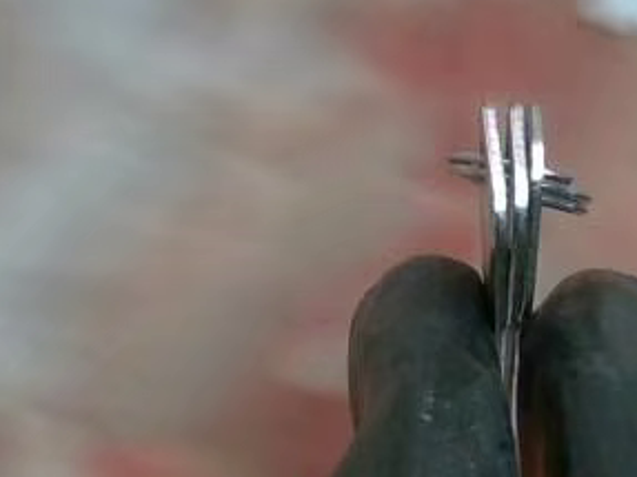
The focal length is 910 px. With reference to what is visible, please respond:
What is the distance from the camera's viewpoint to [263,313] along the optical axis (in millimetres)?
155

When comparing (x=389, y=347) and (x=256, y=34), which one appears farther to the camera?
(x=256, y=34)

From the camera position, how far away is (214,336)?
0.15 m

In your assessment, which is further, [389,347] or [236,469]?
[236,469]

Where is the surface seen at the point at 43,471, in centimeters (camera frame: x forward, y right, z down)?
(15.0, -4.3, 3.7)

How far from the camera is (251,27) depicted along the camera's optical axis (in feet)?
0.46

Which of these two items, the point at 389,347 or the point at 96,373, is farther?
the point at 96,373

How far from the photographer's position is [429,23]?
148 mm

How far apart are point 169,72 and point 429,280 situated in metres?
0.07

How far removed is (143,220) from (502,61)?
0.07 m

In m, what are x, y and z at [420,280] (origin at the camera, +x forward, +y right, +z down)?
(0.092, 0.010, 0.004)

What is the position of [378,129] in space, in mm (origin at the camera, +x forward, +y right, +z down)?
(151, 10, -18)

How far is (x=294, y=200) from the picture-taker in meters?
0.15

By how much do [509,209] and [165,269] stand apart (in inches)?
2.78

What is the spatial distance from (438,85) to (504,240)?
0.220ft

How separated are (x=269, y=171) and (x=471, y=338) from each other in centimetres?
7.5

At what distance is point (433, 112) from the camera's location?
0.503ft

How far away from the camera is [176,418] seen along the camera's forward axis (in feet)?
0.51

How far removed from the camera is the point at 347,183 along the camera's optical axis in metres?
0.15

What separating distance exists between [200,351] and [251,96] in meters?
0.04

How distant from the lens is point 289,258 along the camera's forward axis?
6.05 inches
